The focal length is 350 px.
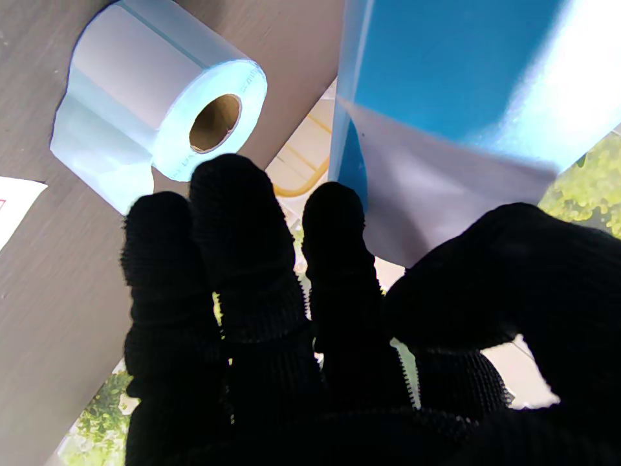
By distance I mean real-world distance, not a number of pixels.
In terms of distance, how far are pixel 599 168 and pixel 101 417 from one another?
73.2 cm

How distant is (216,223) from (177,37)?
0.152 meters

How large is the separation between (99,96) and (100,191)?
58 millimetres

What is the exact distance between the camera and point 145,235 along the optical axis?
0.304ft

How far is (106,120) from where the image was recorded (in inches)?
7.62

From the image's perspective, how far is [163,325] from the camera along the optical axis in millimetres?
95

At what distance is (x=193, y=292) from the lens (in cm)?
9.4

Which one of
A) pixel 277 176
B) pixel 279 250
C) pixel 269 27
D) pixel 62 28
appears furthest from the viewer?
pixel 277 176

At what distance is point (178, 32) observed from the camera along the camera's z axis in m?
0.190

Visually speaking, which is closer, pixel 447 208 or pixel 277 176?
pixel 447 208

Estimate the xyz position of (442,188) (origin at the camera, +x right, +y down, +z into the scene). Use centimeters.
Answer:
(3.8, -1.3, 9.7)

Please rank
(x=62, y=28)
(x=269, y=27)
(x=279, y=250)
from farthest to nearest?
(x=269, y=27) > (x=62, y=28) > (x=279, y=250)

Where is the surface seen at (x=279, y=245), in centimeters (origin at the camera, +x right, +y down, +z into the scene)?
(-0.7, 0.3, 8.4)

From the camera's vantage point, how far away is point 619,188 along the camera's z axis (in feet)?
1.119

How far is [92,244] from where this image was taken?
317 mm

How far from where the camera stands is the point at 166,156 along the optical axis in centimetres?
20.2

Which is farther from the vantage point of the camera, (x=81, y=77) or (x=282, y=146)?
(x=282, y=146)

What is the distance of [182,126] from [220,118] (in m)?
0.037

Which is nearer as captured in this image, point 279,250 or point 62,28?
point 279,250

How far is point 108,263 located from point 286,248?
1.067ft

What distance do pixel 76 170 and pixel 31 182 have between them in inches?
1.16

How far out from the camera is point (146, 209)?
0.094m

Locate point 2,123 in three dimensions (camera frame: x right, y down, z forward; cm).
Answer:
(-15.3, -5.5, 19.1)
